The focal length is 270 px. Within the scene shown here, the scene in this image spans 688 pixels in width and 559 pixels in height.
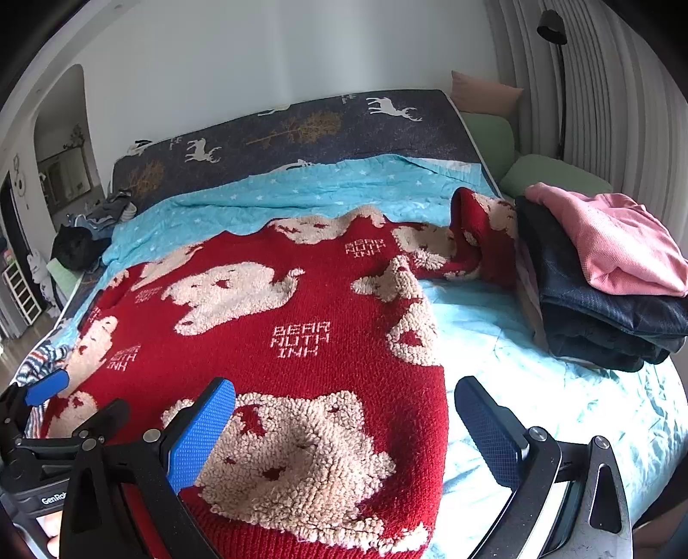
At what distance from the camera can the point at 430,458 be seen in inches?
5.11

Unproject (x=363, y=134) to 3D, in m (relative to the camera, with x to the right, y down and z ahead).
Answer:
(0.074, -0.738, 1.000)

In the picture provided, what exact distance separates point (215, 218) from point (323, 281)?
0.750 m

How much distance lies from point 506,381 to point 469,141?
119.6 cm

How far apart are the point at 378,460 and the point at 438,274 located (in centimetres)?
23.1

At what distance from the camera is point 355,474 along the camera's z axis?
0.416ft

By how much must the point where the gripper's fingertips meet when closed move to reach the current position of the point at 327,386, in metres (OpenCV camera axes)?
(-0.016, 0.028, 0.064)

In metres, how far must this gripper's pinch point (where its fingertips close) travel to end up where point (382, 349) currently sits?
0.087

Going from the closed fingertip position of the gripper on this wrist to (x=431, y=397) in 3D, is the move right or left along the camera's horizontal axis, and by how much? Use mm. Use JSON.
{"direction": "right", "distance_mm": 58}

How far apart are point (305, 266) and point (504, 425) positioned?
0.313 metres

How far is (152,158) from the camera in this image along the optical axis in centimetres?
101.2

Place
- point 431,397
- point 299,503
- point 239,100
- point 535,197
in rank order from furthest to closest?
point 239,100, point 535,197, point 431,397, point 299,503

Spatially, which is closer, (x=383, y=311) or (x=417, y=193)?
(x=383, y=311)

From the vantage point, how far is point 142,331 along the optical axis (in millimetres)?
271

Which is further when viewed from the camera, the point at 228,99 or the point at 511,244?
the point at 228,99

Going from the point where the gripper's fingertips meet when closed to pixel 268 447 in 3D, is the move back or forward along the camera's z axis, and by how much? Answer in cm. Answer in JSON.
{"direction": "forward", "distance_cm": 2.8}

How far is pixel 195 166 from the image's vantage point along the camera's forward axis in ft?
3.404

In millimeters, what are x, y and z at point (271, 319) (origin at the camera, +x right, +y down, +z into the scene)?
(-77, 19, 265)

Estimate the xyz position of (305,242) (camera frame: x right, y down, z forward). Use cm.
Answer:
(-6.8, -9.7, 42.1)

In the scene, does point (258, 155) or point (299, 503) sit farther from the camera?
point (258, 155)

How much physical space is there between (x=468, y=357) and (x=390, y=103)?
4.335ft

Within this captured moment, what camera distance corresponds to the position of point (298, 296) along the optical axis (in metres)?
0.289

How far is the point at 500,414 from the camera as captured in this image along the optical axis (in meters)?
0.075

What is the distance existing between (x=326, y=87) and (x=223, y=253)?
1219 millimetres

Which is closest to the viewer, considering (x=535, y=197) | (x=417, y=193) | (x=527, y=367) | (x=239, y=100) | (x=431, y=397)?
(x=431, y=397)

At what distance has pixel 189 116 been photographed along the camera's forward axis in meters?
1.026

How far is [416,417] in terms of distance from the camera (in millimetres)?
158
